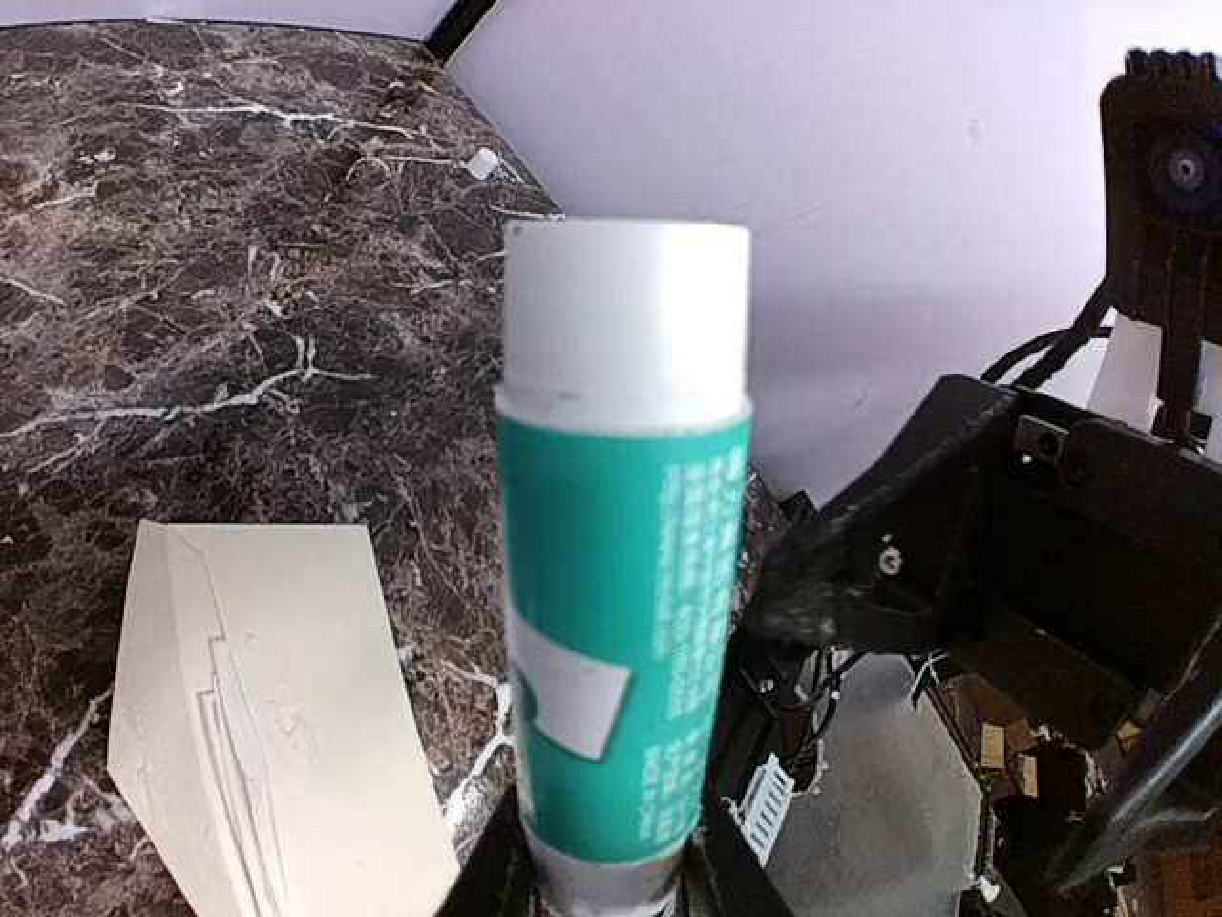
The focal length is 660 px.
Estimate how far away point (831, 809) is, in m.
0.494
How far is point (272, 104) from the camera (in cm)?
43.3
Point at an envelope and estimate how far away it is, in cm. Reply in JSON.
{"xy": [270, 765], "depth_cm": 23.8}
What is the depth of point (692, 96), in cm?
62.8
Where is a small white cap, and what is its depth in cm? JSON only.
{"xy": [625, 310], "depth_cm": 4.8}
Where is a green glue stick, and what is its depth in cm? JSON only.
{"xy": [621, 396], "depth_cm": 4.9}
